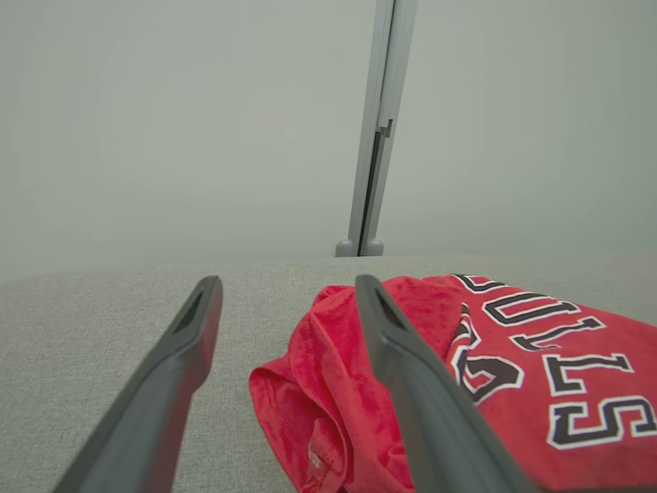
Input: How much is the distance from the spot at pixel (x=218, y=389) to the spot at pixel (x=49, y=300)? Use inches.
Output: Just about 9.6 inches.
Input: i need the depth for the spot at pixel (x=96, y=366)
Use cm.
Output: Roughly 24.3 centimetres.
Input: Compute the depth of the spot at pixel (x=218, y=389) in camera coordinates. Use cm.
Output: Depth: 23.3 centimetres.
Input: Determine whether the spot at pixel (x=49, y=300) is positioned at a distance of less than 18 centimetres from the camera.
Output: no
